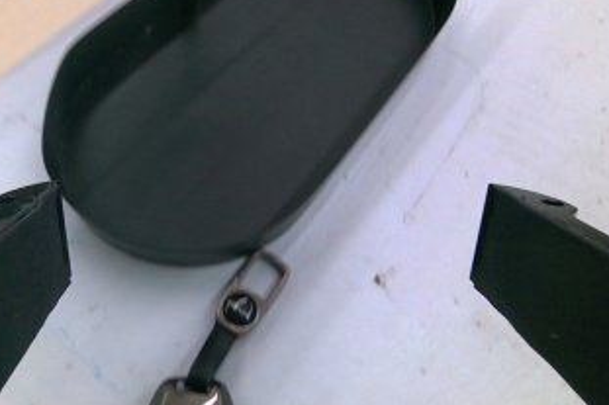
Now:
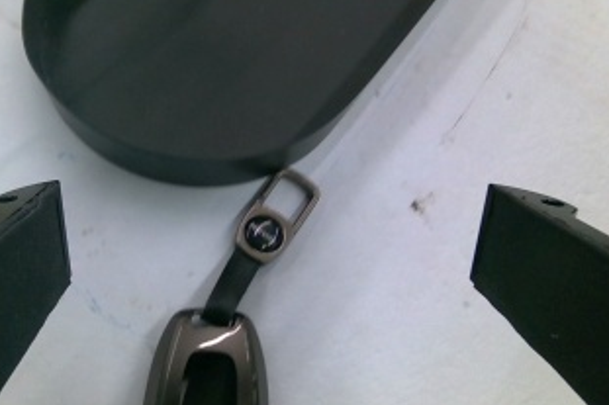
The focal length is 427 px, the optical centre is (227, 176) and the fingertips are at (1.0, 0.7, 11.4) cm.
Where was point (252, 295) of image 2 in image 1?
[230, 364]
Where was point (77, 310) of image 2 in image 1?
[83, 376]
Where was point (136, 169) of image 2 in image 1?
[132, 252]
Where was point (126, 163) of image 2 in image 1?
[124, 248]
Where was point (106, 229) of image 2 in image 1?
[107, 306]
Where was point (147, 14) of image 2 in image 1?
[147, 114]
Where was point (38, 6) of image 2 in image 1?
[56, 112]
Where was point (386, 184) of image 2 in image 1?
[351, 261]
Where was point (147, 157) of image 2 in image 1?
[142, 247]
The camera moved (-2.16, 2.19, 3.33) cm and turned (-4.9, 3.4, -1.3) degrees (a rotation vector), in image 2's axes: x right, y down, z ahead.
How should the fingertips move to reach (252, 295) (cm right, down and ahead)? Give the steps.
Match in image 1: (230, 364)
Lens distortion: small
Without the rotation = (230, 364) rotated by (4.9, -3.4, 1.3) degrees = (201, 322)
Shift in x = 201 − 252 = -51 px
Pixels from centre = 201 − 227 = -26 px
Depth = (focal length × move right − pixels from centre × move ahead) ÷ shift = (427 × (-2.16) − (-26) × 3.33) ÷ (-51) = (-922.32 − (-86.58)) ÷ (-51) = -835.74 ÷ (-51) = 16.4 cm
Right of the camera = (x − centre x) × depth ÷ focal length = (252 − 227) × 16.4 ÷ 427 = 1.0 cm
Down from the camera = (y − centre y) × depth ÷ focal length = (295 − 176) × 16.4 ÷ 427 = 4.6 cm
Offset = (right, down, depth) − fingertips = (1.0, 4.6, 16.4) − (1.0, 0.7, 11.4) = (0.0, 3.9, 5.0) cm
Between the fingers? no
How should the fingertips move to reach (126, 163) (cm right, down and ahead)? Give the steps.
Match in image 1: (124, 248)
Lens distortion: small
Without the rotation = (124, 248) rotated by (4.9, -3.4, 1.3) degrees = (97, 209)
Shift in y = 209 − 163 = 46 px
Pixels from centre = 209 − 176 = 33 px
Depth = (focal length × move down − pixels from centre × move ahead) ÷ shift = (427 × 2.19 − 33 × 3.33) ÷ 46 = (935.13 − 109.89) ÷ 46 = 825.24 ÷ 46 = 17.9 cm
Right of the camera = (x − centre x) × depth ÷ focal length = (126 − 227) × 17.9 ÷ 427 = -4.2 cm
Down from the camera = (y − centre y) × depth ÷ focal length = (163 − 176) × 17.9 ÷ 427 = -0.5 cm
Offset = (right, down, depth) − fingertips = (-4.2, -0.5, 17.9) − (1.0, 0.7, 11.4) = (-5.2, -1.2, 6.5) cm
Between the fingers? no
